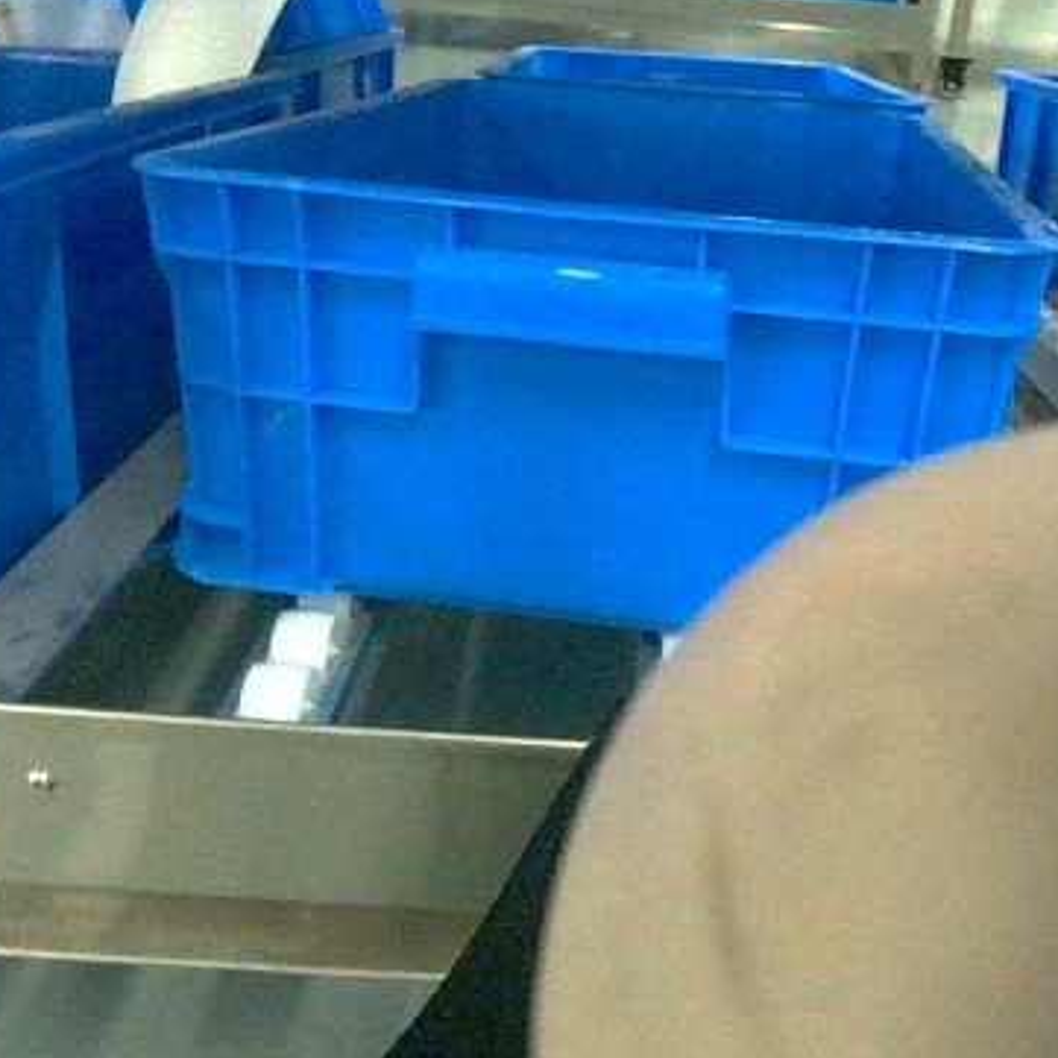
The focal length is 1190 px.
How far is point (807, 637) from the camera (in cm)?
9.0
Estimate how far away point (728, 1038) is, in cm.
7.5
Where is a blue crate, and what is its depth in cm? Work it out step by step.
Position in the image: (534, 347)
Edge pixels: (176, 318), (1012, 385)
Apparent size = √((1012 - 176)² + (385 - 318)²) = 839 px
Physical size ≈ 29.3 cm
Distance from the camera = focal length · physical size / apparent size = 1190 · 29.3 / 839 = 41.6 cm
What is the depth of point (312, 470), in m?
0.429
